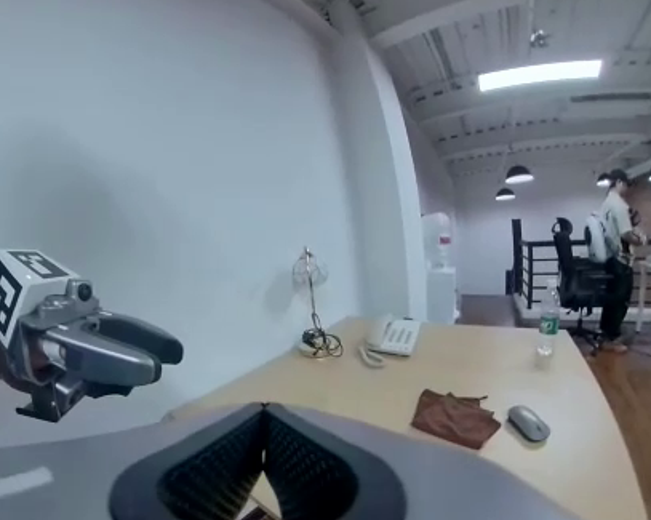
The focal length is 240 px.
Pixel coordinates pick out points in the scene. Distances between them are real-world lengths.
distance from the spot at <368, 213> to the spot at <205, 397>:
129.8 centimeters
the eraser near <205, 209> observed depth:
Can't see any eraser
